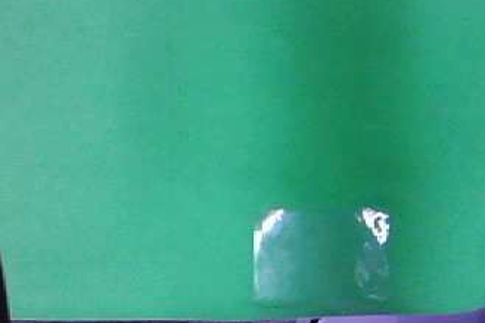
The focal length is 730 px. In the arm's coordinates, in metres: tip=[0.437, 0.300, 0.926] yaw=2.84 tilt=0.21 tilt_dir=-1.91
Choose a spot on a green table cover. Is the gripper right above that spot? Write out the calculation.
Green table cover: at (448, 21)
Going straight down, the gripper lands at: (291, 103)
Error right in the image ≈ 0.067 m
Error up in the image ≈ 0.037 m
Image right, in the arm's axes = (cos(yaw), sin(yaw)) = (cos(2.84), sin(2.84)) = (-0.955, 0.297)
Image up, in the arm's axes = (-sin(yaw), cos(yaw)) = (-0.297, -0.955)
Move = error right × image right + error up × image up = 0.067 × (-0.955, 0.297) + 0.037 × (-0.297, -0.955) = (-0.075, -0.015) m
New position = tip + move = (0.437, 0.300) + (-0.075, -0.015) = (0.362, 0.285) m
Distance to move = √((-0.075)² + (-0.015)²) = 0.076 m
Lined up (within 0.02 m)? 0.076 ≥ 0.02, so no
